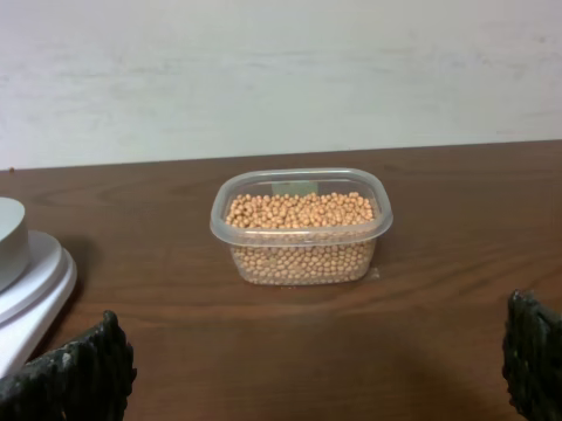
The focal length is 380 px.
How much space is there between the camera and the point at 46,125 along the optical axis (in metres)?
0.601

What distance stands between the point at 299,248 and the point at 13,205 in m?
0.259

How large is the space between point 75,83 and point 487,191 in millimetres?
600

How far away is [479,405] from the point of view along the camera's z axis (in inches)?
9.67

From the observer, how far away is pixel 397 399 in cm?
25.5

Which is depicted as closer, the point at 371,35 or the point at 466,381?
the point at 466,381

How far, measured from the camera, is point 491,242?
39.1cm

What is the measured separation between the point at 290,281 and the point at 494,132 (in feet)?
1.549

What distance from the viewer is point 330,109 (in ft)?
1.926

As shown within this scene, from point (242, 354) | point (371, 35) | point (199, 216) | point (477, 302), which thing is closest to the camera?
point (242, 354)

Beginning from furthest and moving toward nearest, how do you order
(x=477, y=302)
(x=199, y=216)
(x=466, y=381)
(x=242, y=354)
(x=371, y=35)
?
(x=371, y=35) > (x=199, y=216) > (x=477, y=302) > (x=242, y=354) > (x=466, y=381)

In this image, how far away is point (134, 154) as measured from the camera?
0.625 meters

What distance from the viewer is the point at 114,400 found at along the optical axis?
0.290 feet

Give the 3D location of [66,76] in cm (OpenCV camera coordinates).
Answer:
(-30.9, -19.4, 56.5)

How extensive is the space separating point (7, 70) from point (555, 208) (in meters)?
0.758

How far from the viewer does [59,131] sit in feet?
1.988

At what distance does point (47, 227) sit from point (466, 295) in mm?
476

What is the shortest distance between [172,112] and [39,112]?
0.199m

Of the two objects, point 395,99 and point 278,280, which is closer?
point 278,280

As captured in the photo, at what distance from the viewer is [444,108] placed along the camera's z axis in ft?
1.921

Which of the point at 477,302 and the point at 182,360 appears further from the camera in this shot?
the point at 477,302

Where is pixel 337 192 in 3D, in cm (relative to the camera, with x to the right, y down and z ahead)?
(6.0, -1.9, 39.7)

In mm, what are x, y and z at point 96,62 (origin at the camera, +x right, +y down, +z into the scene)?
(-261, -211, 554)
